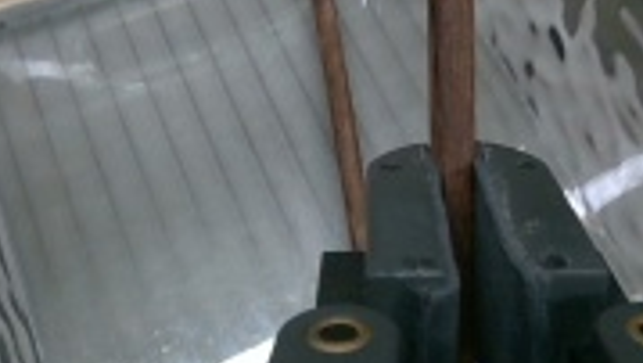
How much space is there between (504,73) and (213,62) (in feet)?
0.287

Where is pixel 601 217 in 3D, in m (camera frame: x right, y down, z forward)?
(0.078, 0.010, 0.211)

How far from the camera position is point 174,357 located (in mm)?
201

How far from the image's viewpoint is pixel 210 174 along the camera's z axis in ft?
0.724

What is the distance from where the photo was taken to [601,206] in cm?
20.8

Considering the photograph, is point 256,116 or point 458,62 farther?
point 256,116

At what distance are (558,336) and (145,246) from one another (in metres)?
0.155

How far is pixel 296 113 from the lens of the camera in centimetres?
22.8

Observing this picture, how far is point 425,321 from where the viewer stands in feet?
0.245

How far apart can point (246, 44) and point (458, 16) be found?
157 mm

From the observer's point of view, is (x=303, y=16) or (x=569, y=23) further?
(x=303, y=16)

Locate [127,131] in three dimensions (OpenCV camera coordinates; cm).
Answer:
(-5.4, -1.4, 22.6)

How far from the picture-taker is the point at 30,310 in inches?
8.12

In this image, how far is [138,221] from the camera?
21.5cm

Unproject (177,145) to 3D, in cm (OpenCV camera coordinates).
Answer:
(-4.0, -1.0, 22.4)

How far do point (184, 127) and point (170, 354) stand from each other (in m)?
0.064

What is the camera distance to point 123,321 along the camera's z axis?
20.5 cm

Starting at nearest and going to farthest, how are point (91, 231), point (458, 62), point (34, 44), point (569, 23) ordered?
point (458, 62) → point (569, 23) → point (91, 231) → point (34, 44)

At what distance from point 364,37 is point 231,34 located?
0.040m

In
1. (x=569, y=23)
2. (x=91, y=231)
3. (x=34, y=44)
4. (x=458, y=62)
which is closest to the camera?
(x=458, y=62)

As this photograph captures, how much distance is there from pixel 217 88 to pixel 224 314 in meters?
0.067

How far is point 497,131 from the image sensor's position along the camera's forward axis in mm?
226

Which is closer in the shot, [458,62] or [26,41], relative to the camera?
[458,62]
